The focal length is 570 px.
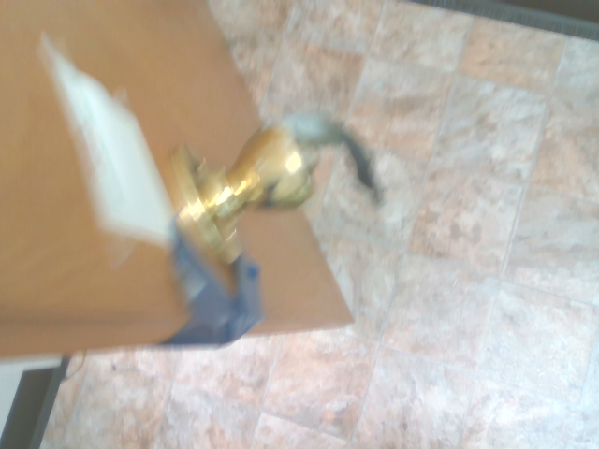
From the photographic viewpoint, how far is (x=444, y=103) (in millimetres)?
1224

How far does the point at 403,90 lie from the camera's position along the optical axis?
1241 millimetres

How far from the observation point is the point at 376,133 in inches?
48.50

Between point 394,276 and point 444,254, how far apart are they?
110 millimetres

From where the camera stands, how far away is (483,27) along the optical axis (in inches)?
48.96

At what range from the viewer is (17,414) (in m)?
1.18

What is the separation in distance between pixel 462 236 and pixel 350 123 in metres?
0.34

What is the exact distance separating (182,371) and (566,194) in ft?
2.86

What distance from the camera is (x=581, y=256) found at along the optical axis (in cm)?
113.9

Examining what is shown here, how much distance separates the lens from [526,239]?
1155 millimetres

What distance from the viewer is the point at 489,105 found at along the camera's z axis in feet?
3.97

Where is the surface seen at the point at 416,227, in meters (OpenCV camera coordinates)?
(0.240, 0.018, 1.185)

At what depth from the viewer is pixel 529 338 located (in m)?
1.12

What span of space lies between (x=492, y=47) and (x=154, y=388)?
1.02m

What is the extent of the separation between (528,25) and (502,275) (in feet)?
1.77

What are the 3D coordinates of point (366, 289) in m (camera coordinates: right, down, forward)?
(0.136, 0.146, 1.175)

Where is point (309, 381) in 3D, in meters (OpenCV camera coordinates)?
(0.017, 0.329, 1.154)

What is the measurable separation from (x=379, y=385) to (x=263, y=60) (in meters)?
0.75
